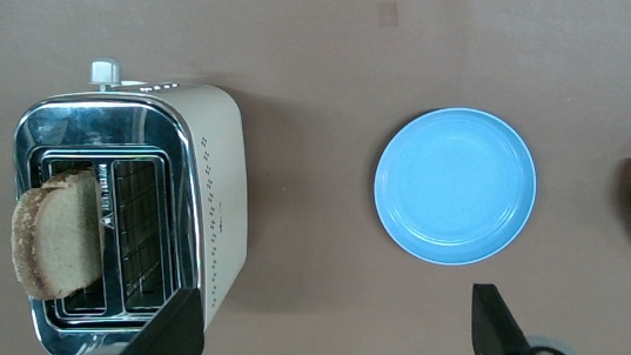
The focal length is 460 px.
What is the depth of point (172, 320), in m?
0.13
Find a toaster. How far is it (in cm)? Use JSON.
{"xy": [160, 143], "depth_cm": 37.7}
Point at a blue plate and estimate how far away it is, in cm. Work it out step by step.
Position in the image: (455, 173)
Endpoints: (375, 186), (535, 186)
Size in the image = 535 - 375 = 160 px
Real size: about 19.7 cm
Distance = focal length * real size / size in the image = 460 * 19.7 / 160 = 56.6 cm
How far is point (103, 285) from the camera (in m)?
0.40
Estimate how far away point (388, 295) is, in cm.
59.6
